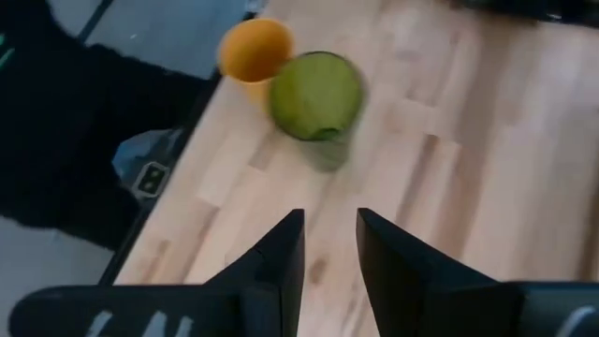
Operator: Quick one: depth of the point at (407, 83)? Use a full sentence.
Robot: The z-distance from the camera to the point at (407, 83) is 43.4 cm.
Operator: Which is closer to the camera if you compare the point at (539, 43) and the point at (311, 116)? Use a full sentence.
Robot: Between the point at (539, 43) and the point at (311, 116), the lens is nearest to the point at (311, 116).
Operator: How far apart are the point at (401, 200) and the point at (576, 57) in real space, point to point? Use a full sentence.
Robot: The actual distance between the point at (401, 200) and the point at (576, 57) is close to 31.1 cm.
